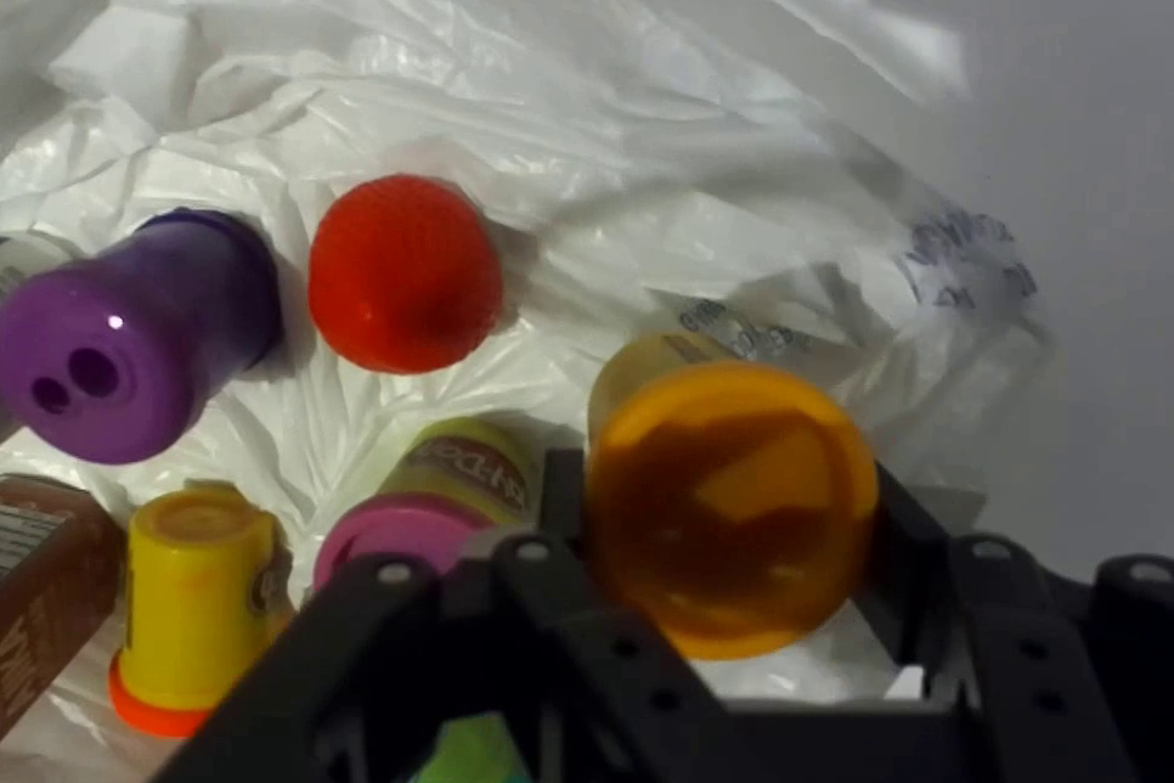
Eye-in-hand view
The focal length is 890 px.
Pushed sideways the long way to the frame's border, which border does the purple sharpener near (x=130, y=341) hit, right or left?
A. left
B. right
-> B
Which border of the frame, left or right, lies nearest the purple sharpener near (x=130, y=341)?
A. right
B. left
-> B
